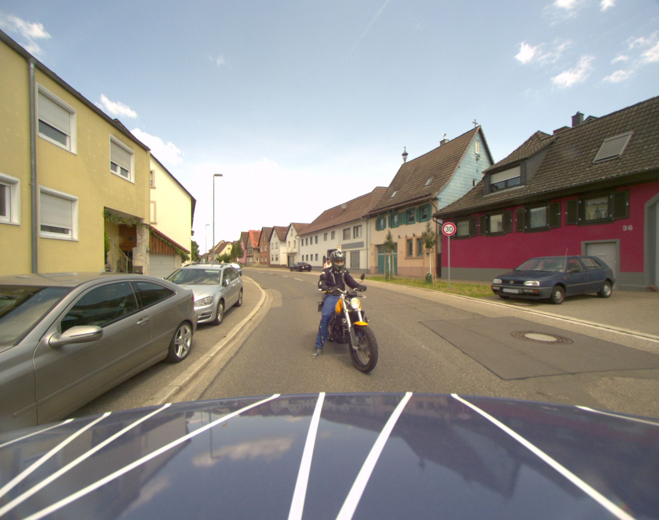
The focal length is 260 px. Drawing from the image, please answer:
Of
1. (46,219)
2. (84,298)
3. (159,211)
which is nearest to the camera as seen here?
(84,298)

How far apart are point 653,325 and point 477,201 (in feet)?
37.7

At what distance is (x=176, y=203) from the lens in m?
21.3

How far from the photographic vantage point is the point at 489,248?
1516 centimetres

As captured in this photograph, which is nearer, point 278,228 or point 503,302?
point 503,302

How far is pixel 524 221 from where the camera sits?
13.4 metres

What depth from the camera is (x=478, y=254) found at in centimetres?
1578

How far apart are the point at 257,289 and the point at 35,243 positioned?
34.2 ft

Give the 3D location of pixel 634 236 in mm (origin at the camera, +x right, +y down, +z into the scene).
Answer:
(11532, -880, 10043)

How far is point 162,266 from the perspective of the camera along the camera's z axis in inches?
576

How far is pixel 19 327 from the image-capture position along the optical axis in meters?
2.87

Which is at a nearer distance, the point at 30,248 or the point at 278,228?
the point at 30,248

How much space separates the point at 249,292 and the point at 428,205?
14494 mm

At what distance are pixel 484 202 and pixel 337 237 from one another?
19960 mm

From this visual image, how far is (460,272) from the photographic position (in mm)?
16847

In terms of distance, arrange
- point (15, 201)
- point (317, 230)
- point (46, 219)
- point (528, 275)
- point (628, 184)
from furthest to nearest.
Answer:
point (317, 230)
point (628, 184)
point (528, 275)
point (46, 219)
point (15, 201)

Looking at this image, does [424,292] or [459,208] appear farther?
[459,208]

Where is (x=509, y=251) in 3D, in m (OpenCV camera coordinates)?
(9.72, -0.43, 14.13)

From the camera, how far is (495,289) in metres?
8.53

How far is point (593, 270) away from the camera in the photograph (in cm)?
920

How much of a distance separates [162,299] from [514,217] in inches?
637

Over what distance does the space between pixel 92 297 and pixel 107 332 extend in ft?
1.36

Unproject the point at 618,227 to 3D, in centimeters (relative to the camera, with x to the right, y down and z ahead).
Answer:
(1135, -127, 1042)
